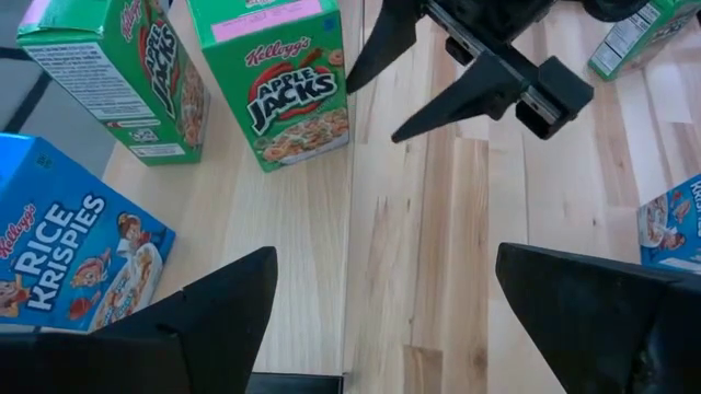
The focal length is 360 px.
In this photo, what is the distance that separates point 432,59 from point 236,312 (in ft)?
1.74

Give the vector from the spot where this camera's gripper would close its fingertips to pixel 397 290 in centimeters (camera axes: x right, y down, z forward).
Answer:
(3.6, 7.8, 27.3)

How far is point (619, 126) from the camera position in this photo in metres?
0.47

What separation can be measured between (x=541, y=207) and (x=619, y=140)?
0.517 feet

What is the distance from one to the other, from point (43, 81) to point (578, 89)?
2240 millimetres

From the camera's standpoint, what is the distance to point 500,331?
1.188 ft

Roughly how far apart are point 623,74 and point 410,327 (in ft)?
1.57

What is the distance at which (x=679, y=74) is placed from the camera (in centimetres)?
51.0

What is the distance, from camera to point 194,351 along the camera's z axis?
0.206 ft

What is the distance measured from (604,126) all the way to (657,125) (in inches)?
2.85

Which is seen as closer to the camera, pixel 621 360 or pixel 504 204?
pixel 621 360

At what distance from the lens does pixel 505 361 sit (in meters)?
0.35

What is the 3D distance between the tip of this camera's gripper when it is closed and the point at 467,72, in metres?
0.16

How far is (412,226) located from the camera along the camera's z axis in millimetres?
414

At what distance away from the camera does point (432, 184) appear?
1.437 ft

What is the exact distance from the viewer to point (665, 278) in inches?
2.46

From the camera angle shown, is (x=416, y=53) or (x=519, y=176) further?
(x=416, y=53)

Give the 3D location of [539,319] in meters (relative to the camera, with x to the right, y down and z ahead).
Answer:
(0.046, 0.029, 0.087)

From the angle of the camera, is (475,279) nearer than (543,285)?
No

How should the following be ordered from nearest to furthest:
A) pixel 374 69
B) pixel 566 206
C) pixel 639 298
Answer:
pixel 639 298 < pixel 374 69 < pixel 566 206

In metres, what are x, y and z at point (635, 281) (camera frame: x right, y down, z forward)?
(0.052, 0.015, 0.064)

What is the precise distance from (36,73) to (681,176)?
2390mm

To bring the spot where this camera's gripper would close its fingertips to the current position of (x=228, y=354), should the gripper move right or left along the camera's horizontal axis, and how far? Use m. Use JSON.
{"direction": "left", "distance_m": 0.037}

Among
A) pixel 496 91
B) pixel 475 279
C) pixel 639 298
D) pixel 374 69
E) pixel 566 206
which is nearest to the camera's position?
pixel 639 298

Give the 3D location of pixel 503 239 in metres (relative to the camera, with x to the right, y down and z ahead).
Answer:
(0.171, 0.044, 0.406)

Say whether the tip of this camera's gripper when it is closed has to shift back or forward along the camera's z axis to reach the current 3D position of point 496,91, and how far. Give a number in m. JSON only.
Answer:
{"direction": "forward", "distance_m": 0.108}

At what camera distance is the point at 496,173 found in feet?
1.46
